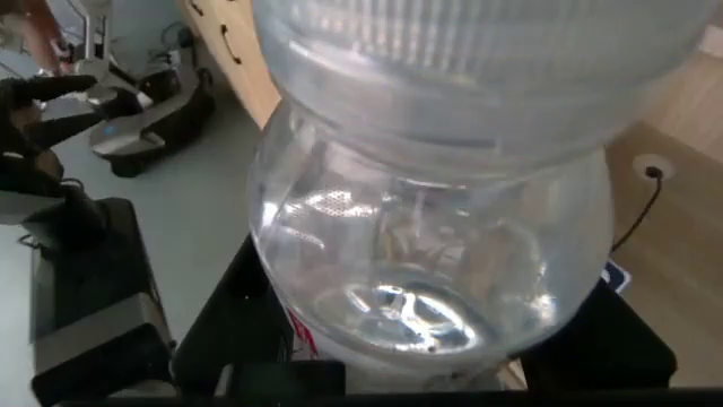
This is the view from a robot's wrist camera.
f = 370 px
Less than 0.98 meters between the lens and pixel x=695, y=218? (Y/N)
Y.
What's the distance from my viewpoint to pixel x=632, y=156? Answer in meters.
Approximately 0.616 meters.
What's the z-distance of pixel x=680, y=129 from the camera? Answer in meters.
Approximately 0.579 meters.
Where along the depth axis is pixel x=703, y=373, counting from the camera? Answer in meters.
Approximately 0.423 meters.
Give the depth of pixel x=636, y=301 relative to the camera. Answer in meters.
Approximately 0.481 meters.
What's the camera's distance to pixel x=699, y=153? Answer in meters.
Approximately 0.573 meters.
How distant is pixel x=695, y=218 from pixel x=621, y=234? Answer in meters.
Approximately 0.105 meters.
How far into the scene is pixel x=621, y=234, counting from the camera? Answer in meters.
Approximately 0.535 meters.
